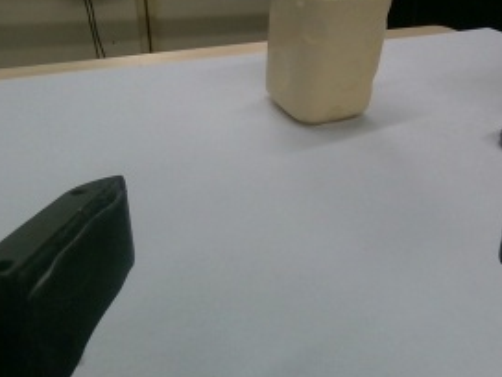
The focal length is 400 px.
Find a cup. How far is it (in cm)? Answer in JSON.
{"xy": [327, 26], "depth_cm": 29.8}
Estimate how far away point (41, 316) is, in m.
0.059
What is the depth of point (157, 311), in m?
0.187
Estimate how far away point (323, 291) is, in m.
0.204
